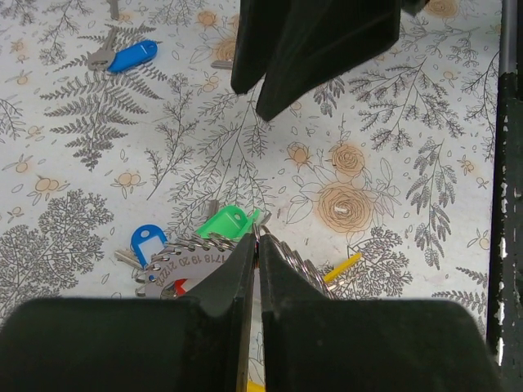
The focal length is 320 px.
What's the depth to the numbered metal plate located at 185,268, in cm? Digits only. 16.1
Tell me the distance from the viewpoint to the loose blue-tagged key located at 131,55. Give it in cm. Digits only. 27.7
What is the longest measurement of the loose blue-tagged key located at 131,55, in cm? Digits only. 4.8
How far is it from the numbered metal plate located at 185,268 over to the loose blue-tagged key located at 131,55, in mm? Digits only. 212
